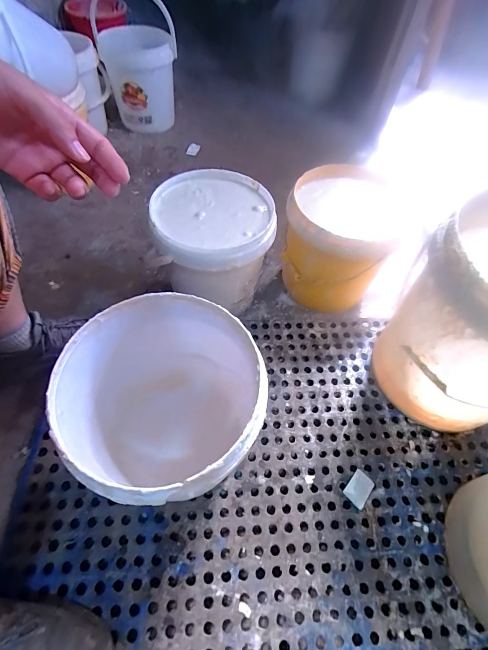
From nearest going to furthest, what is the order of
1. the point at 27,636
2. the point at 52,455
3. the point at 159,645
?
the point at 27,636
the point at 159,645
the point at 52,455

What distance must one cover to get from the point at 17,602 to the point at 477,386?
693 millimetres

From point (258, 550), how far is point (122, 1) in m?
1.985

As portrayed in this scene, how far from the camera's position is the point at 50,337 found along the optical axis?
60.2cm

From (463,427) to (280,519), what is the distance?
0.368m

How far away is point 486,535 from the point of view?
47.8 centimetres

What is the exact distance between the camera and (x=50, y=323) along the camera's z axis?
627 millimetres

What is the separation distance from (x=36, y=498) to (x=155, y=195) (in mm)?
580

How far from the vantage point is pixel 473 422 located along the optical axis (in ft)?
1.889

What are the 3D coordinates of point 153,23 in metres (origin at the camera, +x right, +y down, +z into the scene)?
(-0.353, -1.174, 1.280)

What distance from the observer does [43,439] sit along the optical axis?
0.593 m

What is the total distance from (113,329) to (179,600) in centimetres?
40.9

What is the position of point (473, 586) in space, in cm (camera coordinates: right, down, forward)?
(33.5, 38.3, 48.1)

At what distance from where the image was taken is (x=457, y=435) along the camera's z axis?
2.084 ft

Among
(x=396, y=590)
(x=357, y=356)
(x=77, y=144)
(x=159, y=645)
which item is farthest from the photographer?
(x=357, y=356)

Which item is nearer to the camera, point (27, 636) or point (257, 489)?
point (27, 636)

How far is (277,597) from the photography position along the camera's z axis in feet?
1.621

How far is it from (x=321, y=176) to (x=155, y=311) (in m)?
0.539

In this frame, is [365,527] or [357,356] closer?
[365,527]

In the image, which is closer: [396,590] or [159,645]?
[159,645]

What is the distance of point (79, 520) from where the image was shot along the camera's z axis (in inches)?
20.91

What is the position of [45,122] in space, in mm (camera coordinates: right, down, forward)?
(-149, -152, 247)

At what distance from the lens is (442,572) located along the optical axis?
51.6 cm
